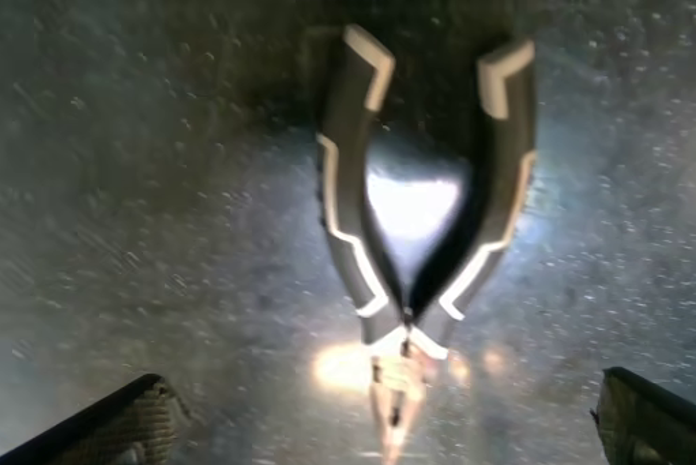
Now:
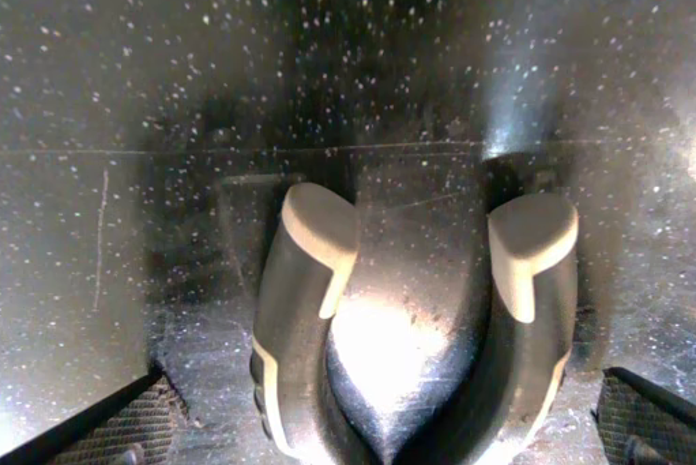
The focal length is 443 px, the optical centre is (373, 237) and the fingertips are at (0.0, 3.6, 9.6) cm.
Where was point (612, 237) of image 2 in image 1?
[566, 84]
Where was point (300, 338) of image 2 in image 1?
[352, 125]
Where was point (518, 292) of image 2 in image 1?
[493, 92]
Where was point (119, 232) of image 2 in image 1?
[233, 71]
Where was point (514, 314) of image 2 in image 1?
[492, 113]
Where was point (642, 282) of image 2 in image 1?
[590, 124]
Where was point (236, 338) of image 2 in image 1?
[303, 164]
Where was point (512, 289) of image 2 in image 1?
[490, 93]
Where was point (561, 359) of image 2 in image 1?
[530, 152]
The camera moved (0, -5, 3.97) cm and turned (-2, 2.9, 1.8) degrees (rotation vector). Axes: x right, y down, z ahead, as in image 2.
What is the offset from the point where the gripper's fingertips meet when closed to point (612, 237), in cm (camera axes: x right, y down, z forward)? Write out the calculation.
In image 1: (566, 84)
Lens distortion: small
Corrected for the turn = (566, 84) rotated by (2, -2.9, -1.8) degrees = (537, 64)
Parallax in y = 64 − 237 = -173 px
Pixels from centre = 64 − 237 = -173 px
Depth = (focal length × move down − pixels from centre × move ahead) / parallax = (443 × (-5) − (-173) × 3.97) / (-173) = (-2215 − (-686.81)) / (-173) = -1528.19 / (-173) = 8.8 cm
Right of the camera = (x − centre x) × depth / focal length = (612 − 373) × 8.8 / 443 = 4.7 cm
Down from the camera = (y − centre y) × depth / focal length = (237 − 237) × 8.8 / 443 = 0.0 cm
Offset = (right, down, depth) − fingertips = (4.7, 0.0, 8.8) − (0.0, 3.6, 9.6) = (4.7, -3.6, -0.8) cm
Between the fingers? no
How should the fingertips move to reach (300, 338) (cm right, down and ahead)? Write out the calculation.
In image 1: (352, 125)
Lens distortion: small
Corrected for the turn = (352, 125) rotated by (2, -2.9, -1.8) degrees = (325, 109)
Parallax in y = 109 − 338 = -229 px
Pixels from centre = 109 − 237 = -128 px
Depth = (focal length × move down − pixels from centre × move ahead) / parallax = (443 × (-5) − (-128) × 3.97) / (-229) = (-2215 − (-508.16)) / (-229) = -1706.84 / (-229) = 7.5 cm
Right of the camera = (x − centre x) × depth / focal length = (300 − 373) × 7.5 / 443 = -1.2 cm
Down from the camera = (y − centre y) × depth / focal length = (338 − 237) × 7.5 / 443 = 1.7 cm
Offset = (right, down, depth) − fingertips = (-1.2, 1.7, 7.5) − (0.0, 3.6, 9.6) = (-1.2, -1.9, -2.1) cm
Between the fingers? no
